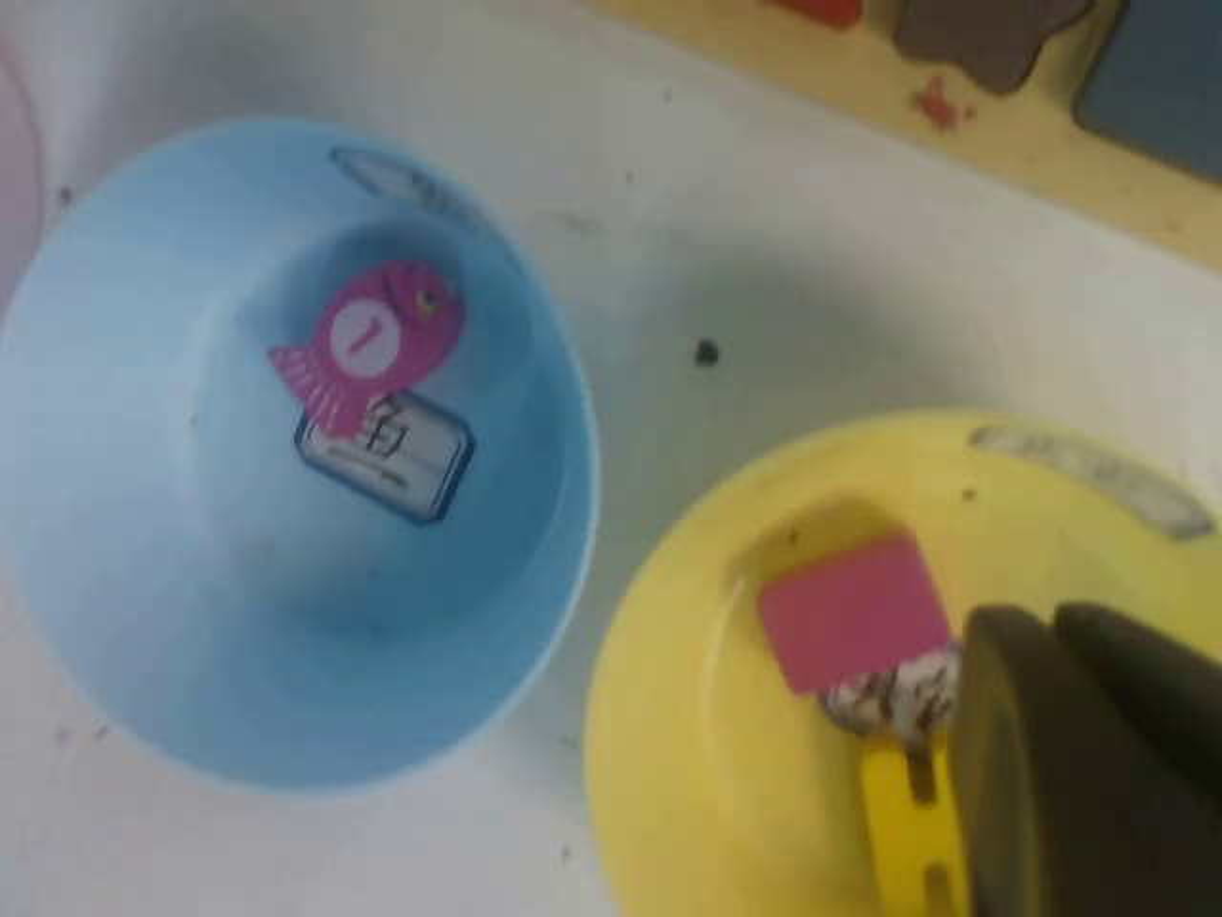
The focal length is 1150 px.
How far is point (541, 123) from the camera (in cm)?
24.4
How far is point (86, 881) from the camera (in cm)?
29.3
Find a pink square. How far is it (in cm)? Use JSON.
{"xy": [854, 608], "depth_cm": 22.9}
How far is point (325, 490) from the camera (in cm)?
25.8
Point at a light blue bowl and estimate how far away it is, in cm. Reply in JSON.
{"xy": [289, 459], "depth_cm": 25.9}
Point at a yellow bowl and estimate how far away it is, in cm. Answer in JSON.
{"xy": [690, 765], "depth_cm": 24.0}
